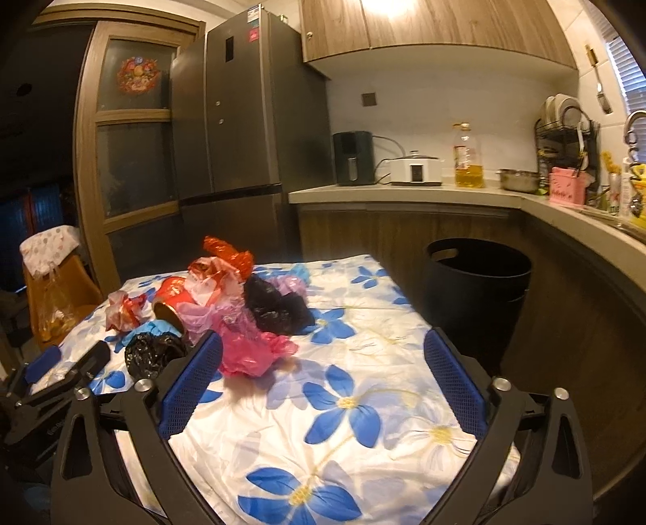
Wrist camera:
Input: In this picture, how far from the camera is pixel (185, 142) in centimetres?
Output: 109.4cm.
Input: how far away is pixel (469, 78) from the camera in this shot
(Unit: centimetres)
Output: 96.7cm.
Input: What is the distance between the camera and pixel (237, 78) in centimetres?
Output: 84.2cm.
